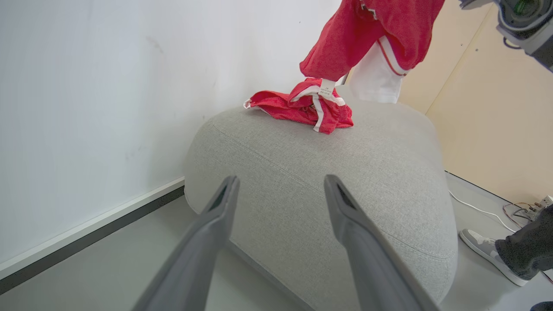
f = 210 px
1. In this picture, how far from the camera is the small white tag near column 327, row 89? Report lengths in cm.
I'd say 38.7 cm.
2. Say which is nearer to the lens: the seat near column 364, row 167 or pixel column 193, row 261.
That's pixel column 193, row 261.
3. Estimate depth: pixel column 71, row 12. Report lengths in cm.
Somewhere near 28.1 cm.
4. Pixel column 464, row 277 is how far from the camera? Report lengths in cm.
Depth: 74.7 cm.
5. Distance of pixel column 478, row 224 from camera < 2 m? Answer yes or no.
yes
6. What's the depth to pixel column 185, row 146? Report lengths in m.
0.603 m, roughly.
